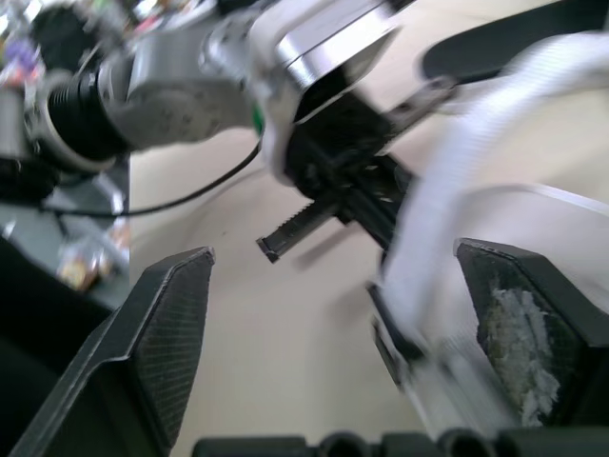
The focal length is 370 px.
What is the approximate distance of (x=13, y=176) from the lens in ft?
0.780

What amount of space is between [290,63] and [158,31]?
5.97 inches

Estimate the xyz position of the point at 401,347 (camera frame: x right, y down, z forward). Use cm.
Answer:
(2.8, 3.4, 10.8)

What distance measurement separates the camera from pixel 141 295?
70 millimetres

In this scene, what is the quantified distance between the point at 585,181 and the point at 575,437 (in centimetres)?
17.7

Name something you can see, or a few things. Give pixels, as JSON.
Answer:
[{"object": "loose white strap", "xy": [447, 180]}]

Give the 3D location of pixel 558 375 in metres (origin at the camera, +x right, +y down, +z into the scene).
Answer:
(0.044, 0.025, 0.064)

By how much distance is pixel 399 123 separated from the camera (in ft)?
0.544

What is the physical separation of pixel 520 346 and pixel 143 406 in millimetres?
72

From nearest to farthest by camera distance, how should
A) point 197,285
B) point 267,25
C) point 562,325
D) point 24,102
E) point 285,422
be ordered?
point 562,325, point 197,285, point 267,25, point 285,422, point 24,102

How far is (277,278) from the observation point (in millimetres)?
222

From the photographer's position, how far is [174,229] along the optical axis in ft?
0.974

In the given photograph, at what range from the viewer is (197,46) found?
0.215m

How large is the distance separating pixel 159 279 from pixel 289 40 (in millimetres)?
86

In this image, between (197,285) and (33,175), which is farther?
(33,175)

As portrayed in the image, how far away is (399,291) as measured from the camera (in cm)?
11.5

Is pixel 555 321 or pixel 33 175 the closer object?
pixel 555 321

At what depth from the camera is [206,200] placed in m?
0.308
